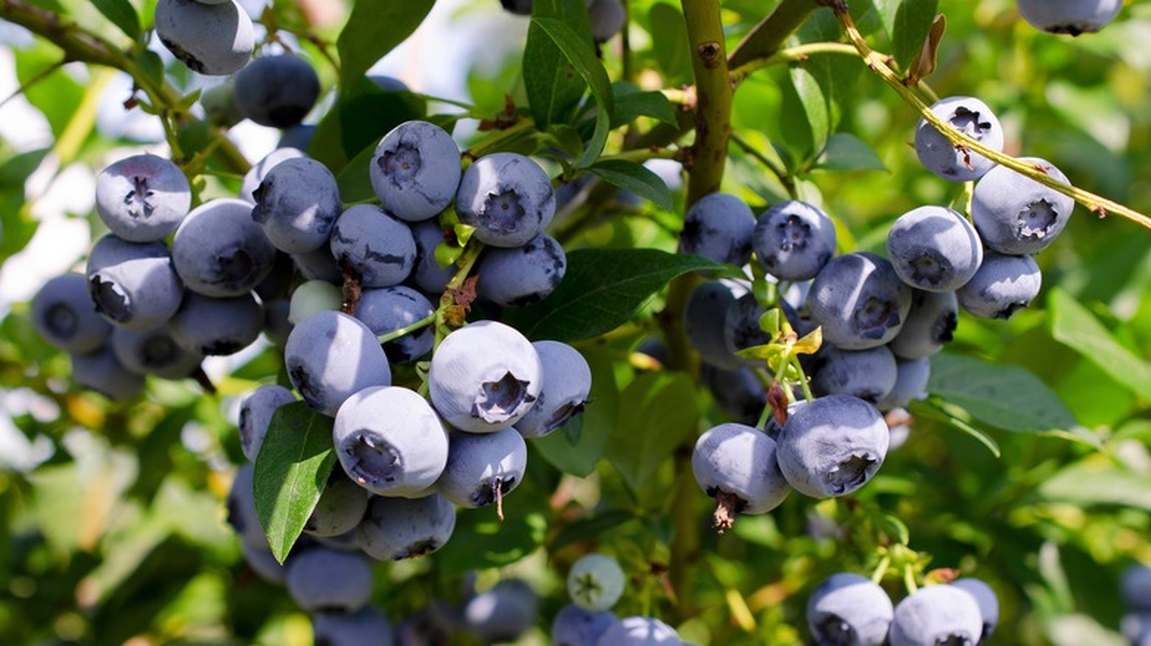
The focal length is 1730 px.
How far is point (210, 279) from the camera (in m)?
0.273
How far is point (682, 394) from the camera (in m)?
0.322
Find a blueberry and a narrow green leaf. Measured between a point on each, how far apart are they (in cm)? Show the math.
Blueberry: at (832, 446), depth ≈ 24.4 cm
Narrow green leaf: at (602, 292), depth ≈ 26.6 cm
Gap across the image ≈ 3.9 cm
Depth gap = 26.6 - 24.4 = 2.2 cm
Total distance = √(gap across the image² + depth gap²) = √(3.9² + 2.2²) = 4.5 cm
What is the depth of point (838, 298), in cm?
26.5
